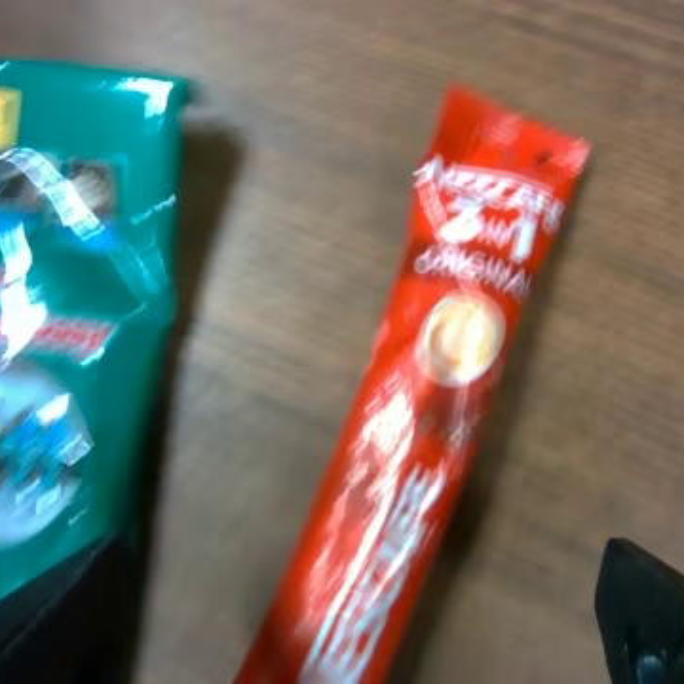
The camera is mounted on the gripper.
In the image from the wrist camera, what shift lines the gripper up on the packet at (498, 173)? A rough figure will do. 0.03 m right, then 0.05 m up.
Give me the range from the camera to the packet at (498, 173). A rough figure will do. 0.12 m.
